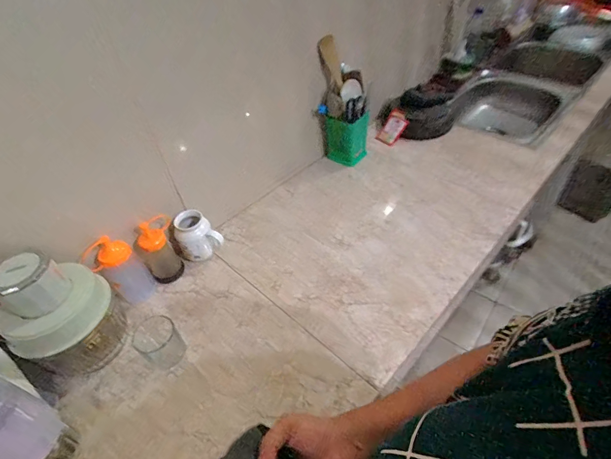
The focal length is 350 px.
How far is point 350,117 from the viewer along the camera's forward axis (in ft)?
3.38

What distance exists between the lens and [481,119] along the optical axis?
1.51m

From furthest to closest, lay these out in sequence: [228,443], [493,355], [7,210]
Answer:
[7,210]
[228,443]
[493,355]

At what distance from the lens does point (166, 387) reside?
651 millimetres

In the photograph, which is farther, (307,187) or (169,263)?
(307,187)

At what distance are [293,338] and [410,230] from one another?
390 mm

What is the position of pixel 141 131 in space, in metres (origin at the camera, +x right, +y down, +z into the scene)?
(-0.335, -0.201, 0.726)

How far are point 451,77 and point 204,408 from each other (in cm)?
135.7

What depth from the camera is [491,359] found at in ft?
1.11

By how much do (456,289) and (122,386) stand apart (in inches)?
26.92

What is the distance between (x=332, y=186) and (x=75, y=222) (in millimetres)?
639

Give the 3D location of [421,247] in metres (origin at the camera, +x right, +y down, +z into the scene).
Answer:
(0.271, 0.042, 0.825)

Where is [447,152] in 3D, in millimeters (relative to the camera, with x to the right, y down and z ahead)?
(427, -231, 1067)

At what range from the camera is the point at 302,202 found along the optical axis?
0.97 meters

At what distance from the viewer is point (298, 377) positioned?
2.110 ft

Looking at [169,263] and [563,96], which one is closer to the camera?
[169,263]

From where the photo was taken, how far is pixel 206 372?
0.67 metres

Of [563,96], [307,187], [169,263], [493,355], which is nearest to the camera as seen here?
[493,355]

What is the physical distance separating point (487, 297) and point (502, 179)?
75.0cm

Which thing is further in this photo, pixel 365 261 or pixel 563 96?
pixel 563 96

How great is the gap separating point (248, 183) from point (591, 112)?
120.5 cm

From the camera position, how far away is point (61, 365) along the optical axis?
658 mm

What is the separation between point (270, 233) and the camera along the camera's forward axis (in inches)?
35.72
